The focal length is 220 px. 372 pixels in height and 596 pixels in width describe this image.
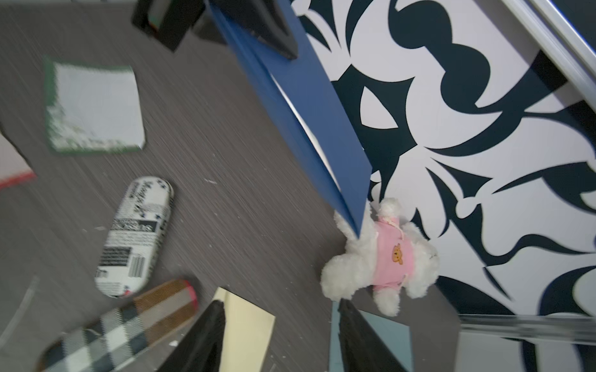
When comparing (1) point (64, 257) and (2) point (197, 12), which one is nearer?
(2) point (197, 12)

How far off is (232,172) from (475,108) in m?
0.475

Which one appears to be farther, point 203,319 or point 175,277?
point 175,277

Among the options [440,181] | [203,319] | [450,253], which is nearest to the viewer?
[203,319]

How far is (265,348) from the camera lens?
33.6cm

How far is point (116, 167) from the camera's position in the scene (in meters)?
0.321

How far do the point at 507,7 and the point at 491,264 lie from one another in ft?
1.629

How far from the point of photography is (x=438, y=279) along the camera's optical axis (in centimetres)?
65.0

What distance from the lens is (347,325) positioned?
8.5 centimetres

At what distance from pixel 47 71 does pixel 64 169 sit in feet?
0.542

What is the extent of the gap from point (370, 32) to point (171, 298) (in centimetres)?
56.8

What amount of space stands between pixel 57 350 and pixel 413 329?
62.4 cm

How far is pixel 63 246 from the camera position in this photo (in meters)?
0.258

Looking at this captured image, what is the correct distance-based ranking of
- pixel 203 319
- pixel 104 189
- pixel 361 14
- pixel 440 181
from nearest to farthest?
1. pixel 203 319
2. pixel 104 189
3. pixel 361 14
4. pixel 440 181

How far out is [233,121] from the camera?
0.474 meters

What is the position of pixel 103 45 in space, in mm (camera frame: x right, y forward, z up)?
(-363, 383, 246)

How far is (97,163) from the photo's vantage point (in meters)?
0.310

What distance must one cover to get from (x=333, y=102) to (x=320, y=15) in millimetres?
391

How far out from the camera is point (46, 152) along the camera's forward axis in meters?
0.283

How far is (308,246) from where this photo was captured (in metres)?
0.452

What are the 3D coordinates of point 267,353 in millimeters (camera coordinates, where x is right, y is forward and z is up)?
(-49, 337, -247)

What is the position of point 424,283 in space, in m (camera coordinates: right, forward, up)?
(0.268, 0.476, -0.195)
